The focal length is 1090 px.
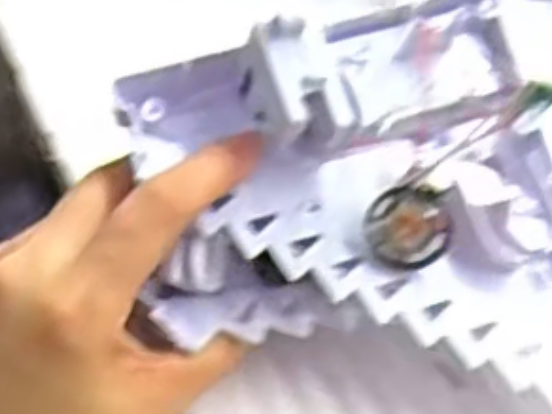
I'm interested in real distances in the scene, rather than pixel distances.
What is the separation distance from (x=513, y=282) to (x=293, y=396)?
0.080 m

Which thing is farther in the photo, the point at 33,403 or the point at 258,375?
the point at 258,375

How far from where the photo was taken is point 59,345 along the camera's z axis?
1.021 feet

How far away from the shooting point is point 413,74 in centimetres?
36.5

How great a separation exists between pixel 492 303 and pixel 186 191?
3.96 inches

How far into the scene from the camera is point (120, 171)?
34.3 centimetres

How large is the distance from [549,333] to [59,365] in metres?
0.148

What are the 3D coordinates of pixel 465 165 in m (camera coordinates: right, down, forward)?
(0.062, -0.014, 0.363)

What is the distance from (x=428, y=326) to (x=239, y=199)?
70 mm

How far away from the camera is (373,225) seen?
338mm

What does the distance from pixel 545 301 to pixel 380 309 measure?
5.1cm

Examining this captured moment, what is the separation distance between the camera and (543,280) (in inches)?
13.66

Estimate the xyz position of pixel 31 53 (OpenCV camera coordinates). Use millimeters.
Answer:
(-102, -64, 446)

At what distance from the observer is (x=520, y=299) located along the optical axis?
34.2cm

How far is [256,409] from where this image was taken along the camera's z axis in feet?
1.176

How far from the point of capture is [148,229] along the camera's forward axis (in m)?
0.318

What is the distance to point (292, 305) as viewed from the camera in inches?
13.88

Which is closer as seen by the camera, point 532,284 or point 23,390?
point 23,390

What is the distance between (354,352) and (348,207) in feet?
0.183

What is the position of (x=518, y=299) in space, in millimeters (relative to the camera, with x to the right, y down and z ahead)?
(75, 28, 342)
